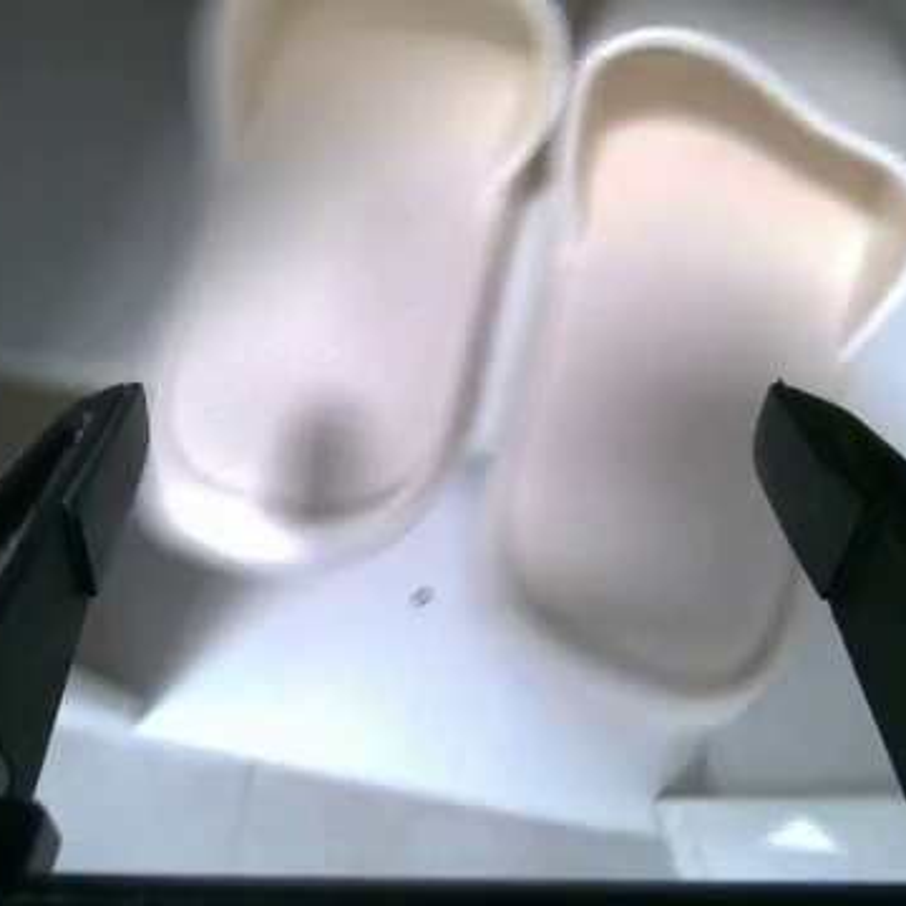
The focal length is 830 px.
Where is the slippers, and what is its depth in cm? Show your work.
Pixel: (353, 278)
Endpoints: (194, 255), (492, 300)
Apparent span = √((492 - 194)² + (300 - 255)²) = 301 px
True span ≈ 7.2 cm
Distance from the camera = focal length · true span / apparent span = 830 · 7.2 / 301 = 19.9 cm
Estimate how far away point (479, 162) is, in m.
0.203
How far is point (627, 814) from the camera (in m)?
0.347
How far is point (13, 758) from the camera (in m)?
0.084
